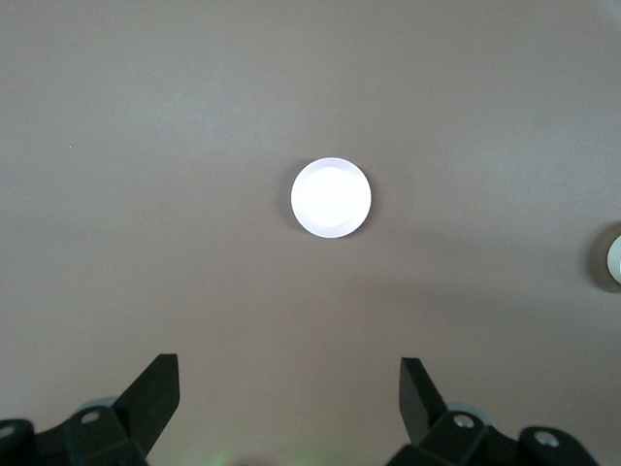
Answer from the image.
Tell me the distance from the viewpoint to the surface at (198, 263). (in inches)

25.0

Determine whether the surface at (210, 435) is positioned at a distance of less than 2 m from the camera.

Yep.

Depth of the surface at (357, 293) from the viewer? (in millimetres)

632

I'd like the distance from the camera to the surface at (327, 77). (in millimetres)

577

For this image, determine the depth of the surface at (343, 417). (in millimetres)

670

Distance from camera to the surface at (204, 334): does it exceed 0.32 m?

Yep.

